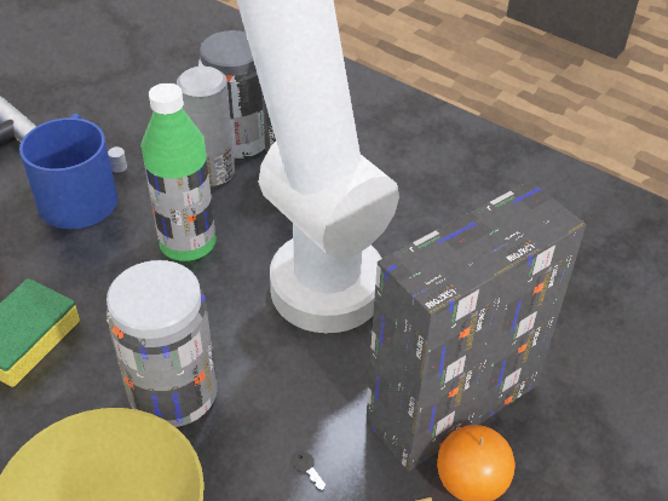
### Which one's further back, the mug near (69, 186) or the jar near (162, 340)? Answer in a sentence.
Of the mug near (69, 186) and the jar near (162, 340), the more distant from the viewpoint is the mug.

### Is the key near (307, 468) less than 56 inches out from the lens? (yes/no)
Yes.

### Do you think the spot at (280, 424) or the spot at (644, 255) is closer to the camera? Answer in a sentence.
Between the spot at (280, 424) and the spot at (644, 255), the lens is nearest to the spot at (280, 424).

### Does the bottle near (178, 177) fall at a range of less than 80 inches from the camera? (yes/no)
Yes.

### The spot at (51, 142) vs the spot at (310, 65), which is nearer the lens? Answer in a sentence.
Of the spot at (310, 65) and the spot at (51, 142), the one nearer the lens is the spot at (310, 65).

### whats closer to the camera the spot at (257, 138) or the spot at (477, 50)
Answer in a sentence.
Measured from the camera, the closer of the spot at (257, 138) and the spot at (477, 50) is the spot at (257, 138).

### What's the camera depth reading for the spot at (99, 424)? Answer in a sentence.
The estimated depth of the spot at (99, 424) from the camera is 30.3 inches.

